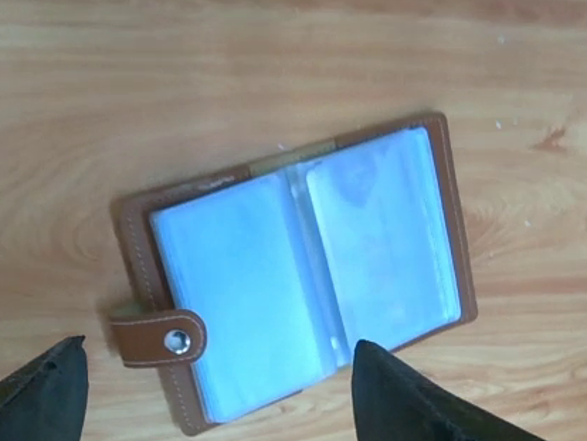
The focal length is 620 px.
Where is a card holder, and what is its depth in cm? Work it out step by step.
Location: (306, 243)
Edges: (260, 160), (323, 378)
Apparent size = √((323 − 260)² + (378 − 160)²) = 227 px
Physical size ≈ 10.0 cm
Distance = focal length × physical size ÷ apparent size = 620 × 10.0 ÷ 227 = 27.3 cm
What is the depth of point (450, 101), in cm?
28.9
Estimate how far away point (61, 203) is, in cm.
23.6
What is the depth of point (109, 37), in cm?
23.3
